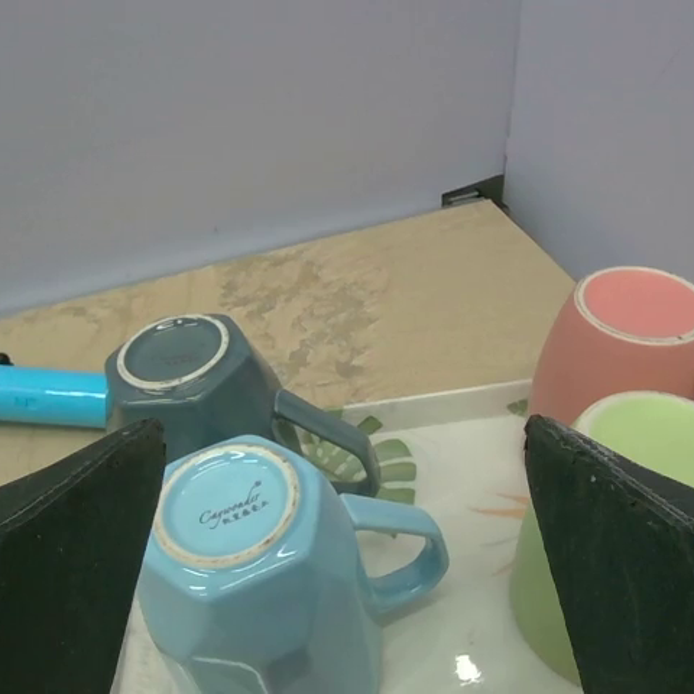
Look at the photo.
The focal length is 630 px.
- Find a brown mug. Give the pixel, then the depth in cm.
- I don't see the brown mug anywhere in the frame.
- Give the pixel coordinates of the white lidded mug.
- I can't find the white lidded mug in this picture.
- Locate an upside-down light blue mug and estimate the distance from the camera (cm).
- 259,571, 18.1 cm
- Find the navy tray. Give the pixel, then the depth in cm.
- I don't see the navy tray anywhere in the frame.
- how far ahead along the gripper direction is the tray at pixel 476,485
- The tray at pixel 476,485 is 9.2 cm ahead.
